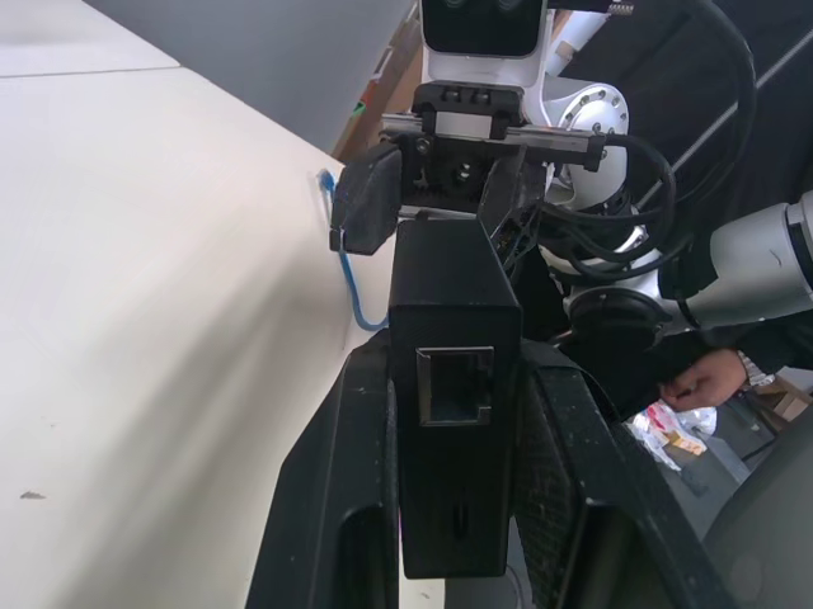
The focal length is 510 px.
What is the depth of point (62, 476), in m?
0.17
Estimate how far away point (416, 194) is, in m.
0.19
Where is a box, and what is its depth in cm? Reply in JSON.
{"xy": [451, 382], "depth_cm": 8.0}
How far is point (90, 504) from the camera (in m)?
0.17
